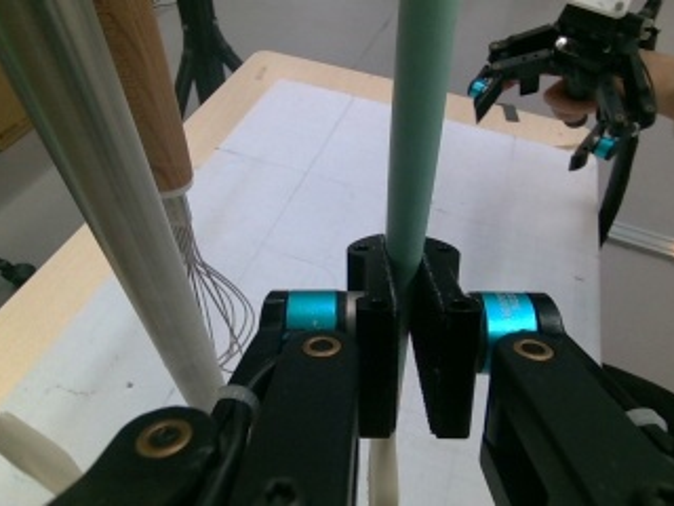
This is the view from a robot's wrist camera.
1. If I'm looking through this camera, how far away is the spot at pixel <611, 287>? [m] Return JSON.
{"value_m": 1.277}
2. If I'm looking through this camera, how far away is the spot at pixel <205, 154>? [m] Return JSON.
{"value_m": 0.618}
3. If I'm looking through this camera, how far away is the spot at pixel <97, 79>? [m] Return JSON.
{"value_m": 0.092}
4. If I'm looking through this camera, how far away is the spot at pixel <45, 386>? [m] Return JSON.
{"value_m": 0.409}
